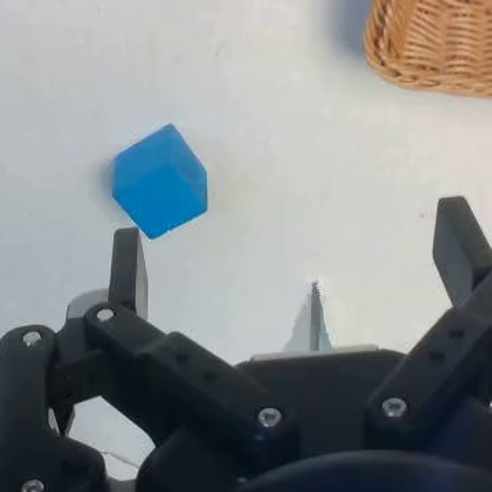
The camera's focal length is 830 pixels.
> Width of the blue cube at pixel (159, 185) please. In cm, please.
About 6.7 cm, judging by the image.
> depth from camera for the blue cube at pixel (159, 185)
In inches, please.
I'd say 22.5 in.
